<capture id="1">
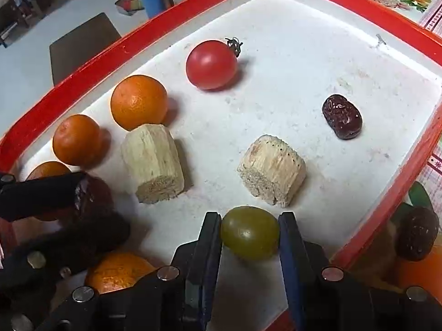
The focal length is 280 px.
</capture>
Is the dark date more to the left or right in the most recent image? right
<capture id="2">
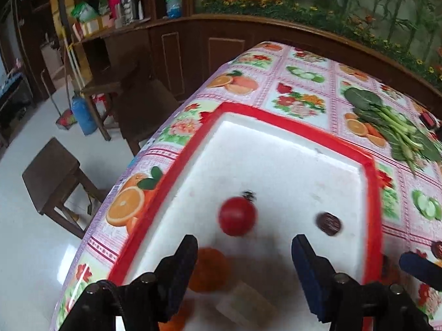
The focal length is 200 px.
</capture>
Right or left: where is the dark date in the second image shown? right
